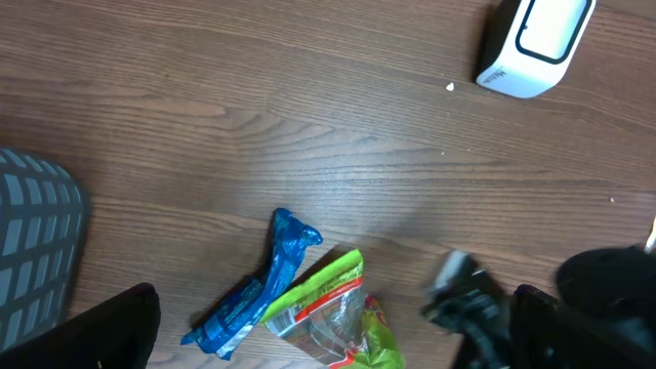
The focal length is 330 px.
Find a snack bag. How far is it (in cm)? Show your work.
Pixel: (324, 317)
Endpoints: (293, 344), (379, 308)
Apparent size = √((379 − 293)² + (344 − 308)²) = 93 px
True size ≈ 10.5 cm
Distance = focal length × true size ÷ apparent size = 330 × 10.5 ÷ 93 = 37.3 cm
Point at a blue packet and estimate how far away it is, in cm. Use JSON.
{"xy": [221, 332], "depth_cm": 34.1}
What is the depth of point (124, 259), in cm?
36.3
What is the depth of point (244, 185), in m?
0.39
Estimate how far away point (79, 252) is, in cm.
35.2
